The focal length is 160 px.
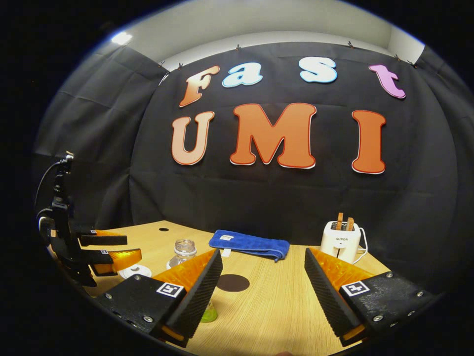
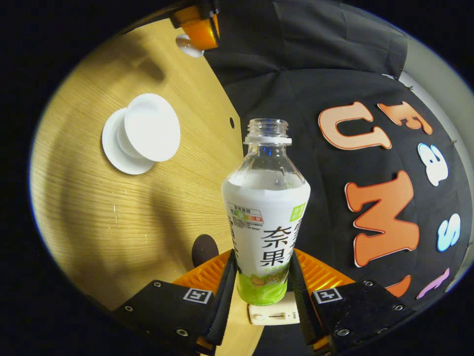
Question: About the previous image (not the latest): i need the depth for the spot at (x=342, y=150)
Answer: 46.7 cm

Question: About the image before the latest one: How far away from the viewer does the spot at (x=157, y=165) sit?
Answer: 86.3 cm

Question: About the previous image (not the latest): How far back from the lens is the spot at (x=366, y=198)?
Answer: 42.5 cm

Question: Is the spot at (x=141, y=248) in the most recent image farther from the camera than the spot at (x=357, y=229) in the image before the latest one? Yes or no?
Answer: No

